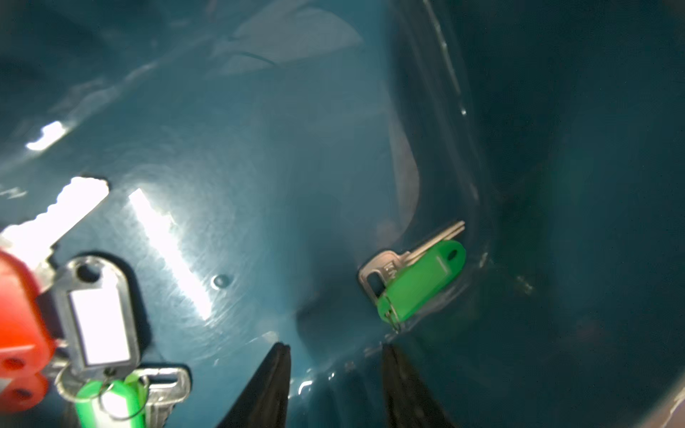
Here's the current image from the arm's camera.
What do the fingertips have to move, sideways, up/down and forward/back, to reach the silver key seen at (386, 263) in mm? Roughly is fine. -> Move the gripper 23 mm to the right, 21 mm up and 26 mm forward.
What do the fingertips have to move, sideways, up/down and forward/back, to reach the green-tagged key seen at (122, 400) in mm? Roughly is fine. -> Move the gripper 89 mm to the left, 21 mm down and 6 mm back.
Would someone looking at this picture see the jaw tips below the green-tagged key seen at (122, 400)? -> No.
